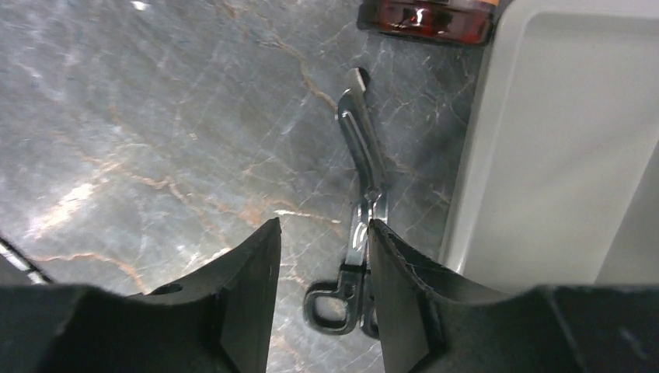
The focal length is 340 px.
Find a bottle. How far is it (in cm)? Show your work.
Position in the image: (435, 21)
Edges: (357, 22), (493, 22)
Span in pixels = 493 - 357 = 136 px
Physical span ~ 4.1 cm
Distance = focal length * physical span / span in pixels = 340 * 4.1 / 136 = 10.2 cm
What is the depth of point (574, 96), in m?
0.138
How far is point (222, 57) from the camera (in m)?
0.147
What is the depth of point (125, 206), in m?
0.180
